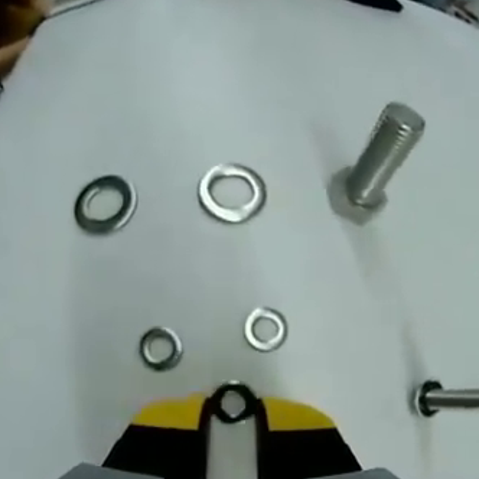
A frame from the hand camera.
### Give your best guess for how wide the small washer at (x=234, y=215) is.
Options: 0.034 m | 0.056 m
0.034 m

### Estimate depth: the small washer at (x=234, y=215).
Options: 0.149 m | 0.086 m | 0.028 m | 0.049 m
0.149 m

